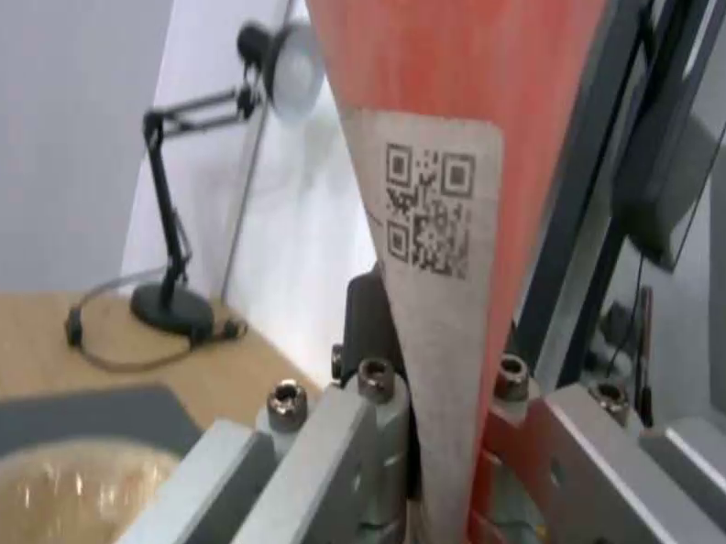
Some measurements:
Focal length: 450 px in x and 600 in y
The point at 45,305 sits 0.632 m from the camera.
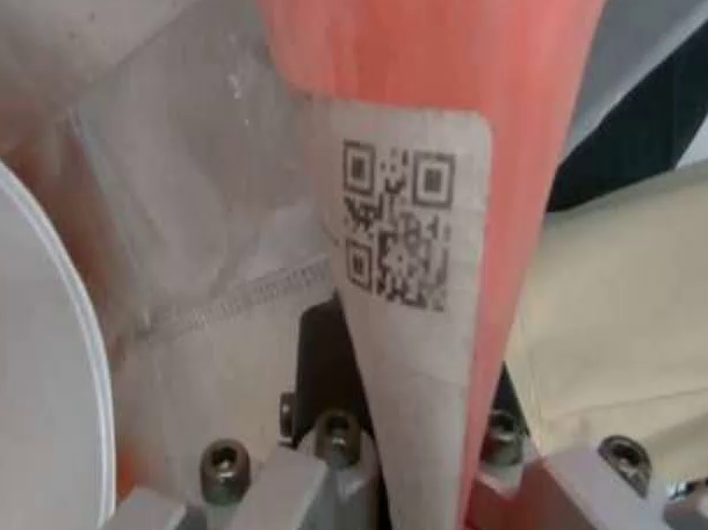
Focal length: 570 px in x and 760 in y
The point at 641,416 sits 0.729 m from the camera.
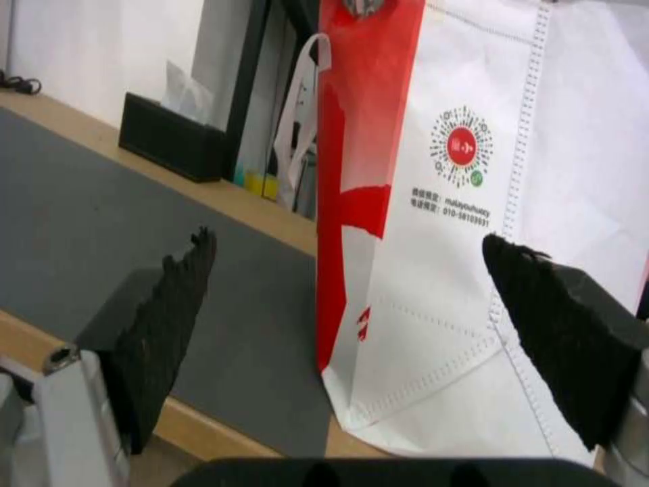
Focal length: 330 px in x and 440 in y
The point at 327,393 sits 0.311 m from the camera.
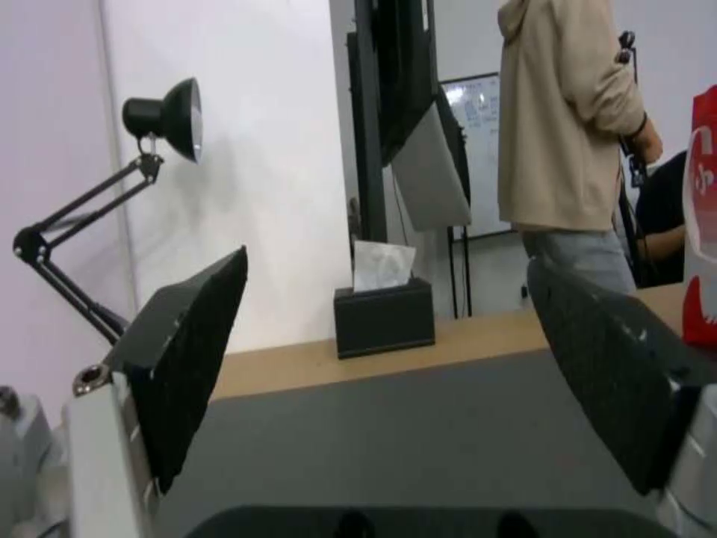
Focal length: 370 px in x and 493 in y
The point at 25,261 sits 0.668 m from the camera.
